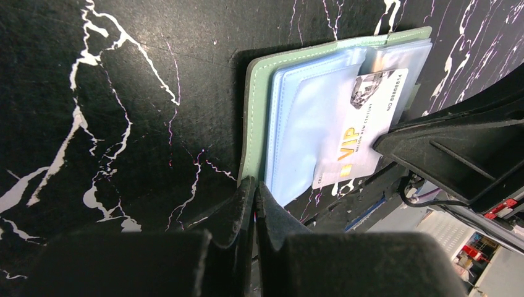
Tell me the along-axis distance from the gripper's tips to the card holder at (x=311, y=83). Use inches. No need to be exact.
1 inch
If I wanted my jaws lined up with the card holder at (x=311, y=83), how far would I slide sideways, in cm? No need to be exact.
right: 3 centimeters
